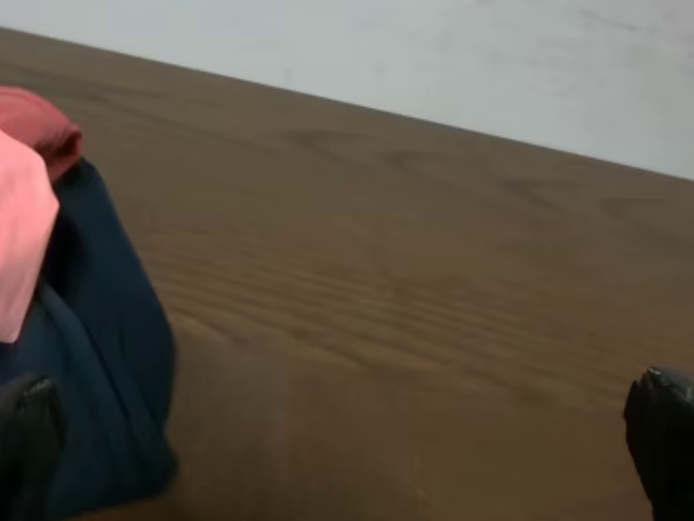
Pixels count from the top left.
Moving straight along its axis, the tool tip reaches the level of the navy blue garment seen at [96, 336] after 0.129 meters.
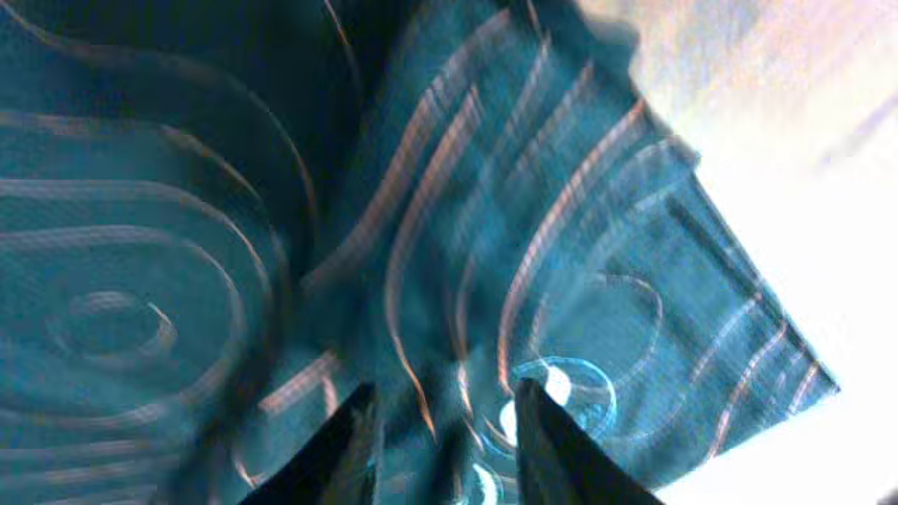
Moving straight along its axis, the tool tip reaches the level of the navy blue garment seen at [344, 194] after 0.035 meters.
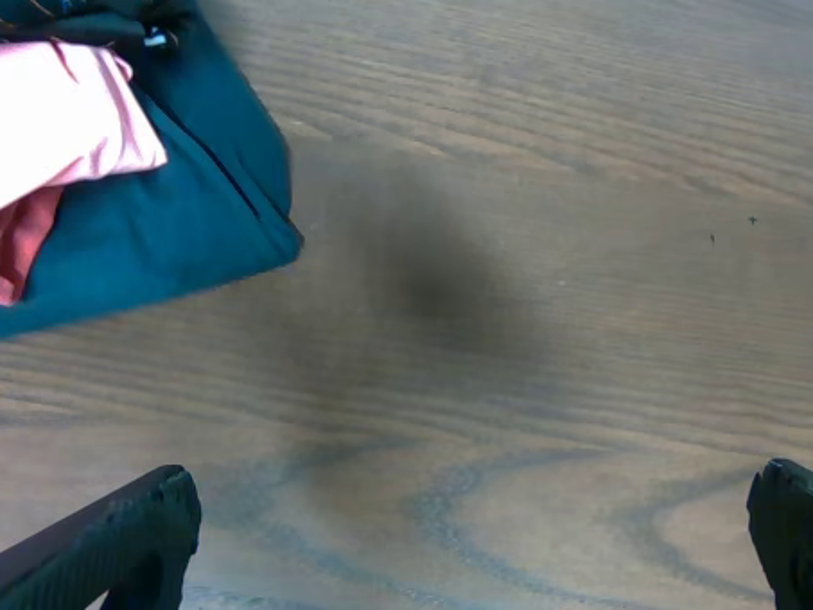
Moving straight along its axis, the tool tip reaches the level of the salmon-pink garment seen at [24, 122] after 0.152 meters.
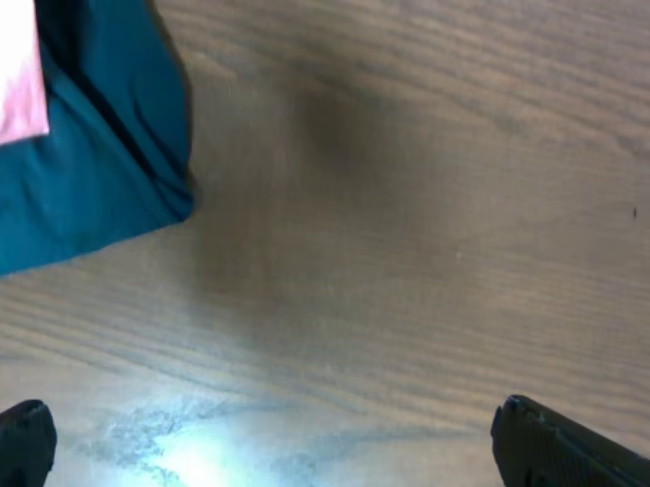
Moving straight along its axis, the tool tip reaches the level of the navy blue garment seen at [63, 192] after 0.135 meters.
